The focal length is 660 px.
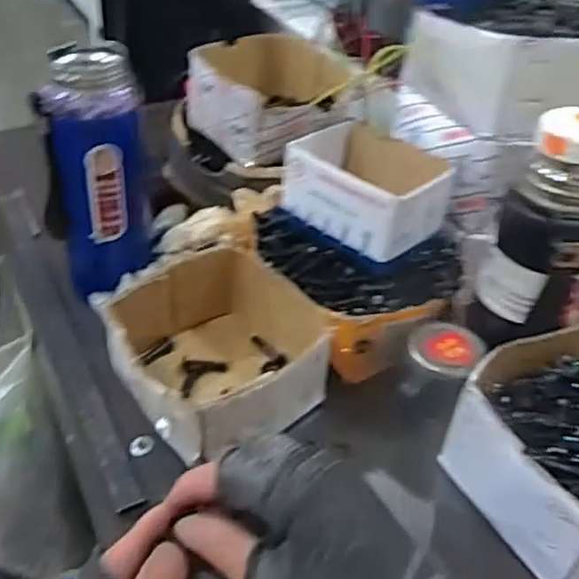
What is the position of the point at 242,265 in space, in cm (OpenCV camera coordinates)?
(-3.9, -2.0, 55.1)

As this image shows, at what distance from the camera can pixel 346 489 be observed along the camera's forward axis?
0.304 m

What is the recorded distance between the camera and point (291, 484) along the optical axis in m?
0.291

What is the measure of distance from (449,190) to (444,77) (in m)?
0.091

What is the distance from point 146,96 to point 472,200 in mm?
645

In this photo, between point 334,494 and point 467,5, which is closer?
point 334,494

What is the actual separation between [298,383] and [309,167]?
6.80 inches

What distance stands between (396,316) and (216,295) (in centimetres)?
15.7

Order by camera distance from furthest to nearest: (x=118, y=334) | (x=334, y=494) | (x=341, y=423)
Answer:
1. (x=341, y=423)
2. (x=118, y=334)
3. (x=334, y=494)

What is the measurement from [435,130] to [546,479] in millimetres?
307

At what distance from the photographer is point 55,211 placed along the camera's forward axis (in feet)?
1.812

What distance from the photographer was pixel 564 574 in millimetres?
415

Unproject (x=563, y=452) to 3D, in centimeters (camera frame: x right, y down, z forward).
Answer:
(17.8, 10.6, 43.9)

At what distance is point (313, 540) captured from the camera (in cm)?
28.0

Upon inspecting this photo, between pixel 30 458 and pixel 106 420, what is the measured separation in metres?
0.259

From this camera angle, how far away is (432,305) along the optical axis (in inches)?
21.42

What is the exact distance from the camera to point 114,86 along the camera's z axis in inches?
20.31

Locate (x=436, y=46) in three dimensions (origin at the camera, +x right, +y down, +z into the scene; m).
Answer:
(0.117, -0.195, 0.536)

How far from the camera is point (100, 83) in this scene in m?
0.510

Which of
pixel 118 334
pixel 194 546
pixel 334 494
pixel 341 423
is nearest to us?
pixel 334 494

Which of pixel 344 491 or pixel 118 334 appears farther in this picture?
pixel 118 334

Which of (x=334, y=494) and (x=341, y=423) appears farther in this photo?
(x=341, y=423)

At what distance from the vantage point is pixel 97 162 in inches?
20.60
